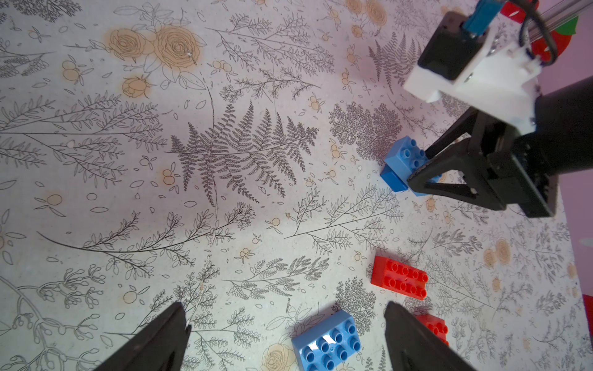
Quick one: depth of the long blue lego brick at (406, 155)? Use cm. Just the number.
Answer:
22.9
What's nearer the camera in this picture, the point at (477, 147) or the point at (353, 186)?
Answer:
point at (477, 147)
In this picture, how far from the camera is the point at (352, 38)? Use cm. Just the number.
Answer:
28.6
